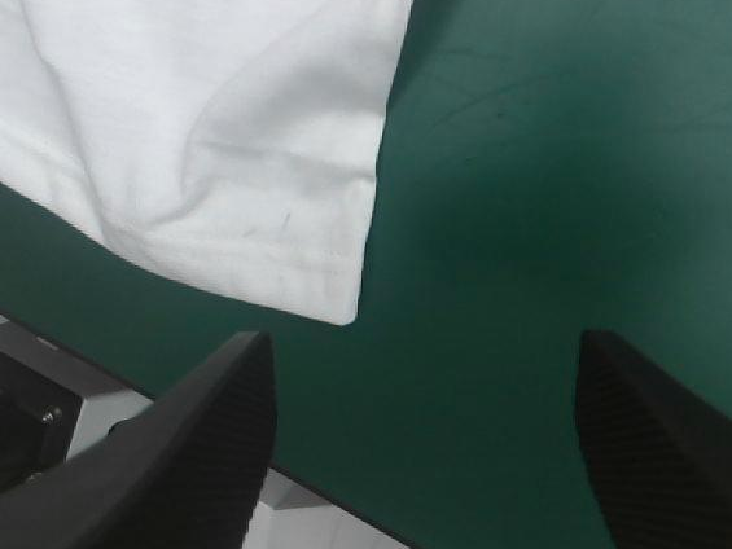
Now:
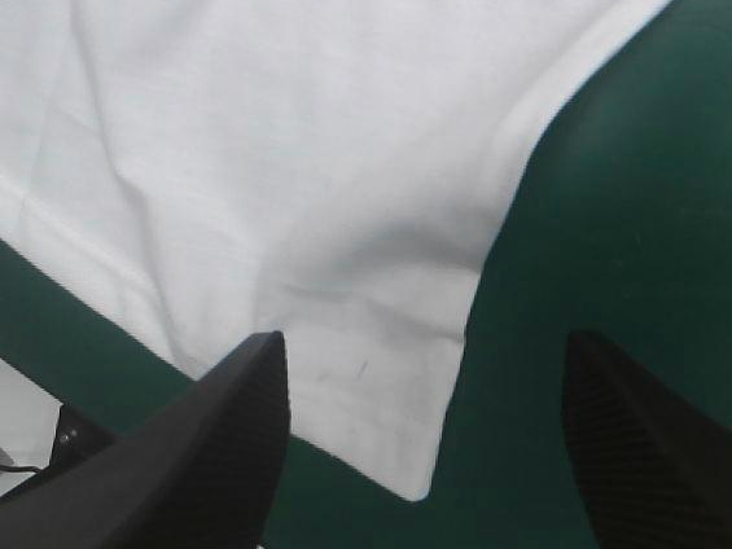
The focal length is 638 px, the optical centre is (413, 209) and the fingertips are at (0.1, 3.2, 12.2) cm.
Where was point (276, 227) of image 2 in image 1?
[198, 97]
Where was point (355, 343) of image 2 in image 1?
[278, 197]
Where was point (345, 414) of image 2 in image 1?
[273, 265]
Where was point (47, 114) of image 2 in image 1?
out of view
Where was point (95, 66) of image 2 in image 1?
out of view
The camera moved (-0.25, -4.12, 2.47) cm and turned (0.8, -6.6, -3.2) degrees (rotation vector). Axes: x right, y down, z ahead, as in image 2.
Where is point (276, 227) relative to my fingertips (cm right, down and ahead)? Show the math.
Same point in image 1: (198, 97)
Lens distortion: small
With the camera's turn undone = (198, 97) rotated by (-0.8, 6.6, 3.2) degrees = (284, 100)
Disparity in y = 100 - 227 = -127 px
Pixels from centre = 100 - 209 = -109 px
Depth = (focal length * move down - pixels from centre * move ahead) / disparity = (638 * (-4.12) - (-109) * 2.47) / (-127) = (-2628.56 - (-269.23)) / (-127) = -2359.33 / (-127) = 18.6 cm
Right of the camera = (x - centre x) * depth / focal length = (276 - 413) * 18.6 / 638 = -4.0 cm
Down from the camera = (y - centre y) * depth / focal length = (227 - 209) * 18.6 / 638 = 0.5 cm
From the fingertips = (right, down, depth) - fingertips = (-4.0, 0.5, 18.6) - (0.1, 3.2, 12.2) = (-4.1, -2.7, 6.4) cm
If I closed now, would that point be between the fingertips? no
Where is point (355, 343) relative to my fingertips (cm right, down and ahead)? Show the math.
Same point in image 1: (278, 197)
Lens distortion: small
With the camera's turn undone = (278, 197) rotated by (-0.8, 6.6, 3.2) degrees = (354, 201)
Disparity in y = 201 - 343 = -142 px
Pixels from centre = 201 - 209 = -8 px
Depth = (focal length * move down - pixels from centre * move ahead) / disparity = (638 * (-4.12) - (-8) * 2.47) / (-142) = (-2628.56 - (-19.76)) / (-142) = -2608.8 / (-142) = 18.4 cm
Right of the camera = (x - centre x) * depth / focal length = (355 - 413) * 18.4 / 638 = -1.7 cm
Down from the camera = (y - centre y) * depth / focal length = (343 - 209) * 18.4 / 638 = 3.9 cm
From the fingertips = (right, down, depth) - fingertips = (-1.7, 3.9, 18.4) - (0.1, 3.2, 12.2) = (-1.8, 0.7, 6.2) cm
If I closed now, would that point be between the fingertips? no
